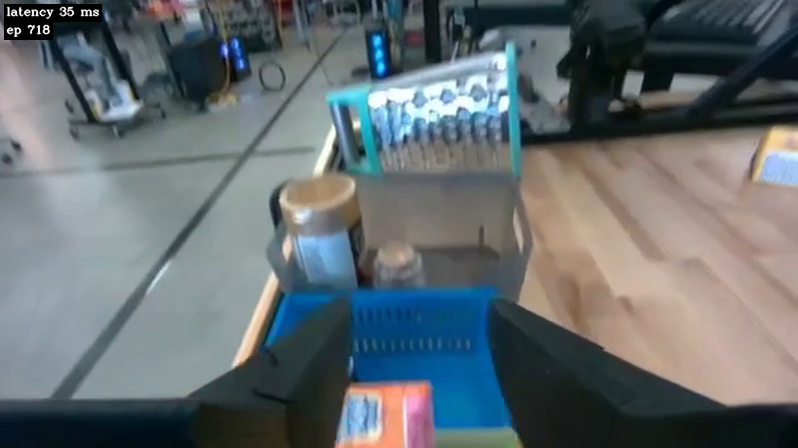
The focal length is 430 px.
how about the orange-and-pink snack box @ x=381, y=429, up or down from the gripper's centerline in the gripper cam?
down
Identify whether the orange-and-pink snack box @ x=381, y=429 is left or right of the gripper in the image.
left
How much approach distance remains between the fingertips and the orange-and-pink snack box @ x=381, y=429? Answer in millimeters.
~16 millimeters
